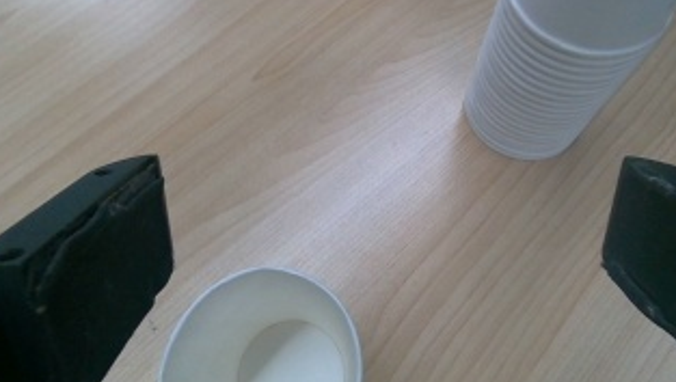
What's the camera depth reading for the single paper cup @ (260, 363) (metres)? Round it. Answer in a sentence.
The camera is 0.24 m from the single paper cup @ (260, 363).
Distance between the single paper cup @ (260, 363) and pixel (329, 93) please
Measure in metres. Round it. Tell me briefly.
About 0.17 m.
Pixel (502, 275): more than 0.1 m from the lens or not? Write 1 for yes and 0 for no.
1
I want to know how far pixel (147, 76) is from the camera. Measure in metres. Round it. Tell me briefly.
0.31 m.
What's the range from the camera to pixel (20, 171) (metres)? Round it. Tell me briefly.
Depth: 0.29 m.
